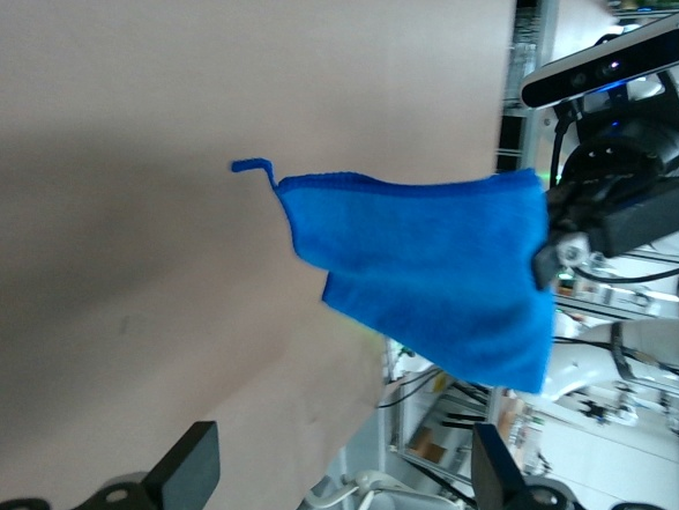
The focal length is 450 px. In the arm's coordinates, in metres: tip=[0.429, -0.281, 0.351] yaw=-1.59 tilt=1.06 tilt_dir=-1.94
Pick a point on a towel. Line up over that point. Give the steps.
Towel: at (427, 263)
Spot straight below the gripper: left of the picture
Gap right in the picture ≈ 0.147 m
Gap up in the picture ≈ 0.021 m
Picture right, in the arm's axes = (cos(yaw), sin(yaw)) = (cos(-1.59), sin(-1.59)) = (-0.019, -1.000)
Picture up, in the arm's axes = (-sin(yaw), cos(yaw)) = (1.000, -0.019)
Move = gap right * picture right + gap up * picture up = 0.147 * (-0.019, -1.000) + 0.021 * (1.000, -0.019) = (0.018, -0.147) m
Target = tip + move = (0.429, -0.281) + (0.018, -0.147) = (0.447, -0.428) m
Distance to move = sqrt(0.018^2 + (-0.147)^2) = 0.148 m
Lined up to begin with (within 0.02 m)? 0.148 >= 0.02, so no
